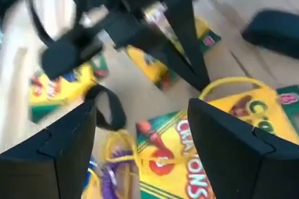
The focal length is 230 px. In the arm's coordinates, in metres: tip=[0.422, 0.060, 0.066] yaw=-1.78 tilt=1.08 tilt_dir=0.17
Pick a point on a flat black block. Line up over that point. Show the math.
Flat black block: at (296, 34)
Spot straight below the gripper: (202, 150)
Gap right in the image: about 0.079 m
Gap up in the image: about 0.056 m
Image right, in the arm's axes = (cos(yaw), sin(yaw)) = (cos(-1.78), sin(-1.78)) = (-0.208, -0.978)
Image up, in the arm's axes = (-sin(yaw), cos(yaw)) = (0.978, -0.208)
Move = gap right * image right + gap up * image up = 0.079 * (-0.208, -0.978) + 0.056 * (0.978, -0.208) = (0.038, -0.089) m
New position = tip + move = (0.422, 0.060) + (0.038, -0.089) = (0.460, -0.029) m
Distance to move = sqrt(0.038^2 + (-0.089)^2) = 0.097 m
Lined up before moving (within 0.02 m)? 0.097 >= 0.02, so no
